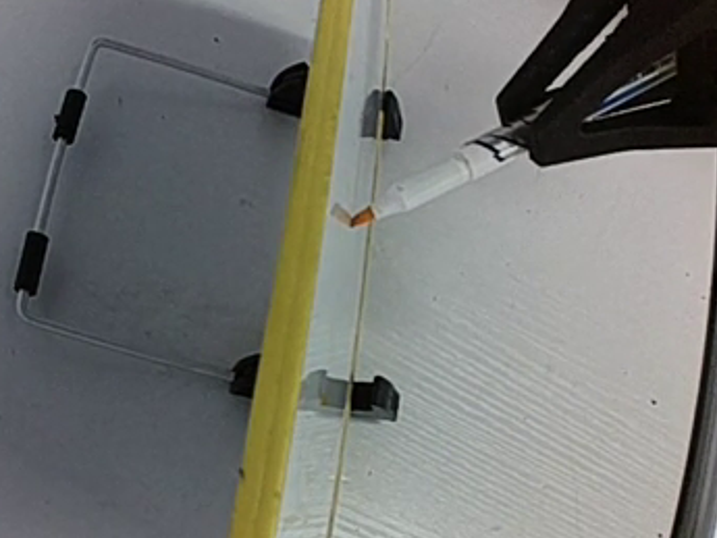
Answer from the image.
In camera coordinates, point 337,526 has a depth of 294 millimeters.
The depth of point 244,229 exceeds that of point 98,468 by 68 millimeters.
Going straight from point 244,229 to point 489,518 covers 182 millimeters.
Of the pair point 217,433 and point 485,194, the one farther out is point 485,194.
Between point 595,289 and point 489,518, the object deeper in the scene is point 595,289.
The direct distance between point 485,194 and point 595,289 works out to 86 millimeters.
